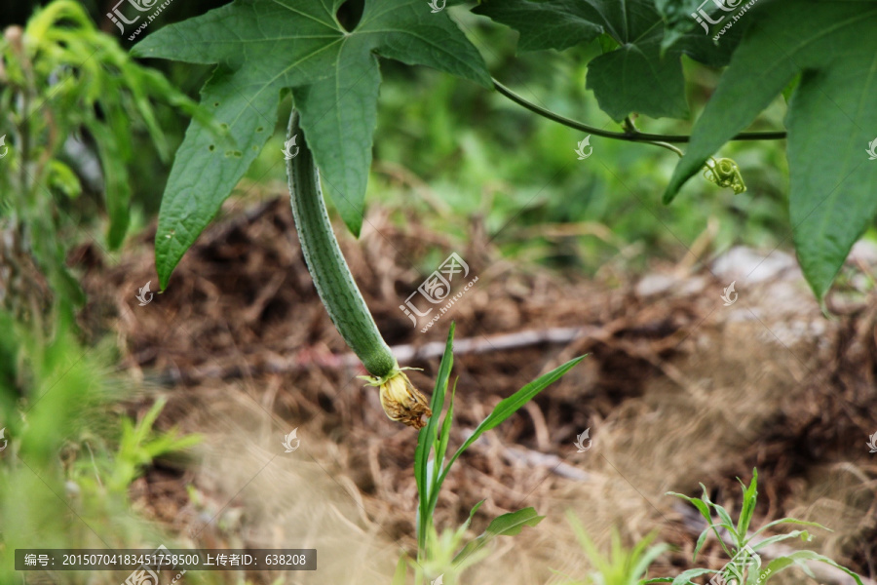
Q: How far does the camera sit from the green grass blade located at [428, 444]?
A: Close to 24.3 in.
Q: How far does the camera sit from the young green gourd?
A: Close to 24.4 in.
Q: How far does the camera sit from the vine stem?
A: Close to 25.7 in.
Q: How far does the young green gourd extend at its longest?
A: I make the young green gourd about 7.8 in.
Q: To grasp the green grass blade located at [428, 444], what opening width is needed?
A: About 0.4 in.
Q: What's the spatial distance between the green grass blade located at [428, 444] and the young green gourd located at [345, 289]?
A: I get 4.1 in.
